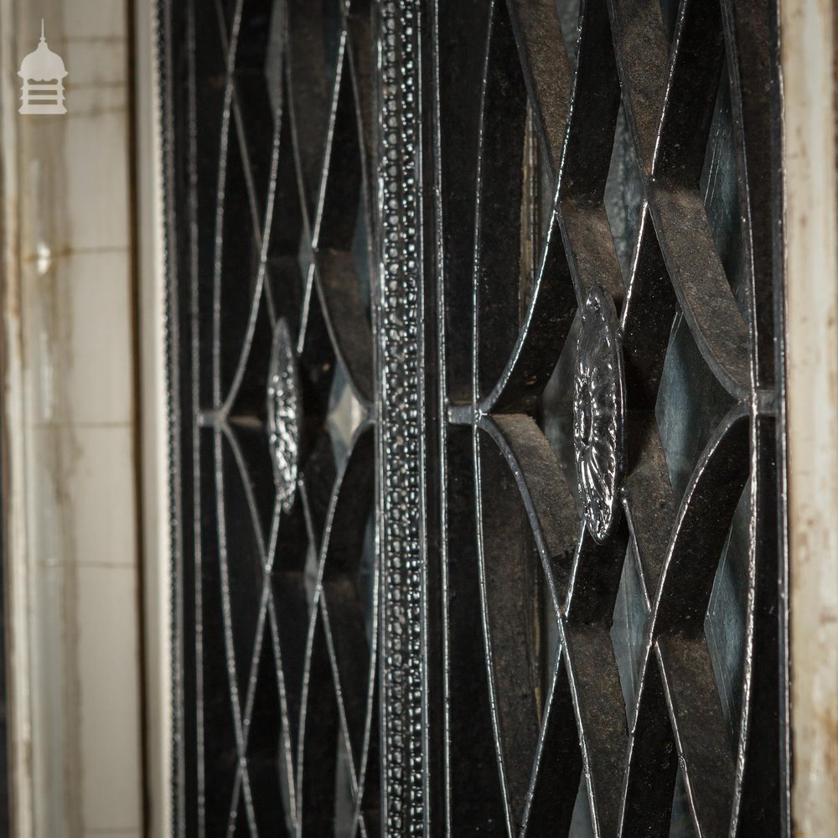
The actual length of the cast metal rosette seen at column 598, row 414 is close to 10.0 centimetres.
